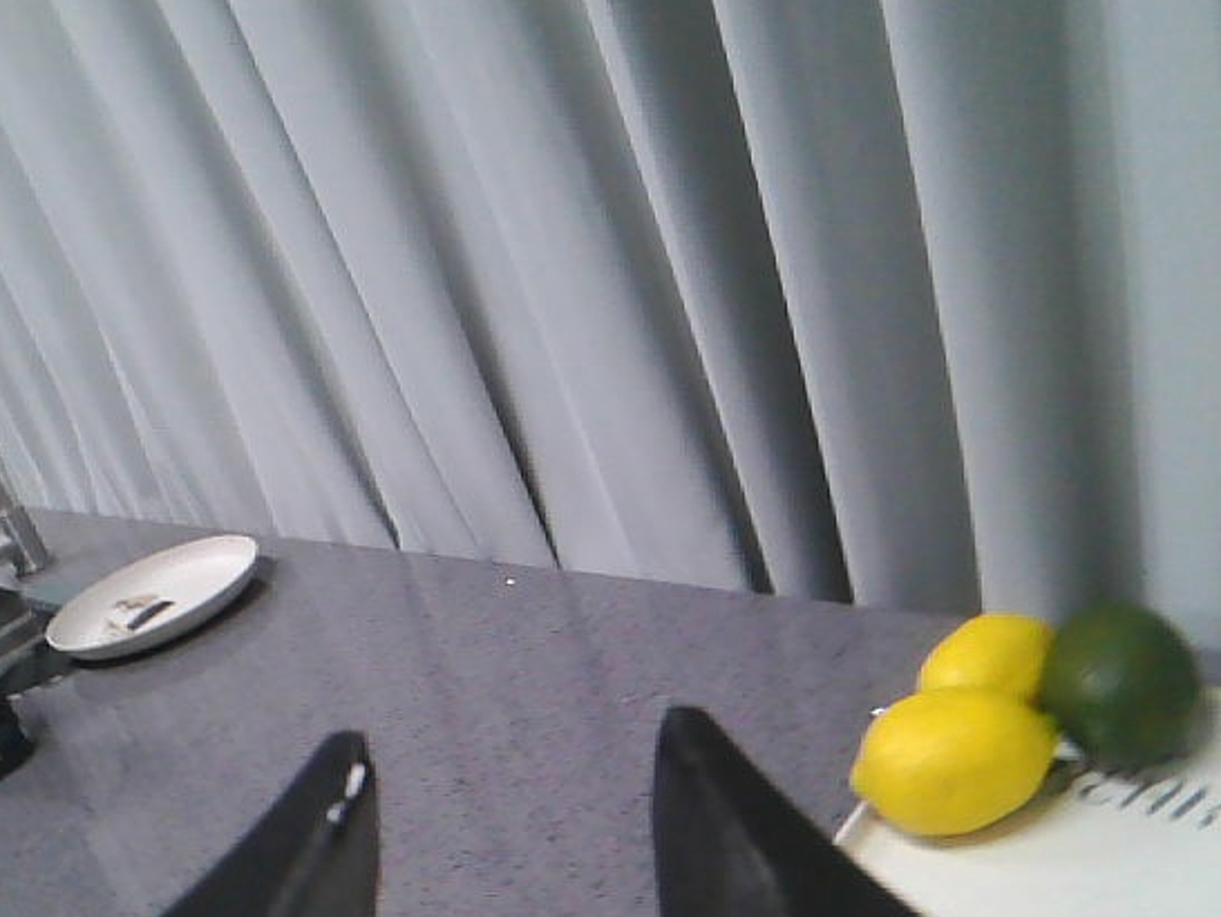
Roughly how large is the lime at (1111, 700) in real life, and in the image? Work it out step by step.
Actual size: about 6.7 cm
Edges: (1073, 740), (1177, 635)
Size in pixels = sqrt((1177 - 1073)^2 + (740 - 635)^2) = 148 px
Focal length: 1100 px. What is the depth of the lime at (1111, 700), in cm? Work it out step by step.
Depth = focal length * actual size / size in pixels = 1100 * 6.7 / 148 = 49.8 cm
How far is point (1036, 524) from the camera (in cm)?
62.6
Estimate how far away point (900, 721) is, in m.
0.512
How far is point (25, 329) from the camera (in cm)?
135.9
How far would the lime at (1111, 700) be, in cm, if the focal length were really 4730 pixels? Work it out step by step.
Depth = focal length * actual size / size in pixels = 4730 * 6.7 / 148 = 214.1 cm
